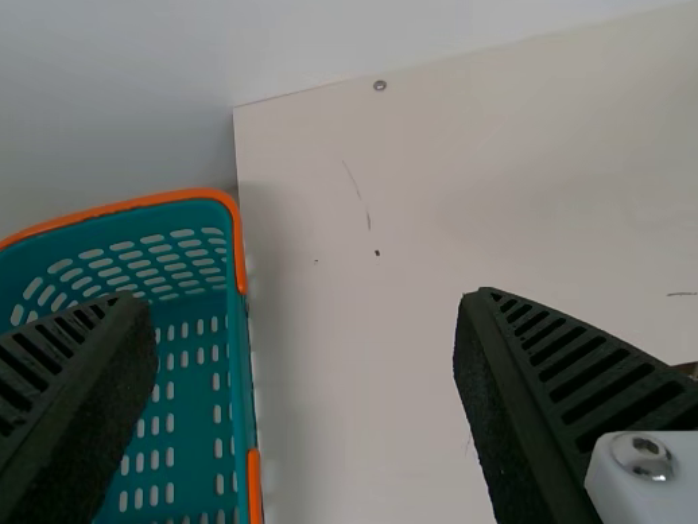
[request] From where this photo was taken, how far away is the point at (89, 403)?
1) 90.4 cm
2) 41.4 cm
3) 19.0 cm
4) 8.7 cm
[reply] 4
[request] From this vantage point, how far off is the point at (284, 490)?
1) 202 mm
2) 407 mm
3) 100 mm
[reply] 2
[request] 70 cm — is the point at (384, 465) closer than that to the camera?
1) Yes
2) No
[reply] 1
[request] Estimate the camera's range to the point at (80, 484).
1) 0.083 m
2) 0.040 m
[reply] 1
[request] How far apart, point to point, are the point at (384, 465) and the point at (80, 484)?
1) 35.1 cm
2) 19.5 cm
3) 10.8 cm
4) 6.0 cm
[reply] 1
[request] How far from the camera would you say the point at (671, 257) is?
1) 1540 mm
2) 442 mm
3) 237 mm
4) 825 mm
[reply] 2
